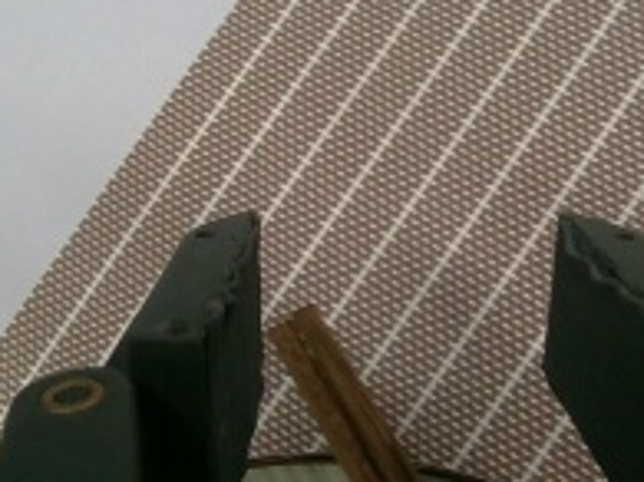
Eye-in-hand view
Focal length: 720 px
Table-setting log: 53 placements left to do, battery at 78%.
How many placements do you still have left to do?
53 placements
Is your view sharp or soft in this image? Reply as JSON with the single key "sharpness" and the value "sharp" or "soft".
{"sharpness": "soft"}
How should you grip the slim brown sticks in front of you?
Gently, across their narrow sides
Does the spot at 526,371 sit beyond the 6 centimetres mark from the camera? Reply YES or NO.
YES.
Which lies at the greater depth: the spot at 454,341 or the brown chopstick at pixel 374,470?
The spot at 454,341.
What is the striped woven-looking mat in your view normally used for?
Protecting the table under dishes
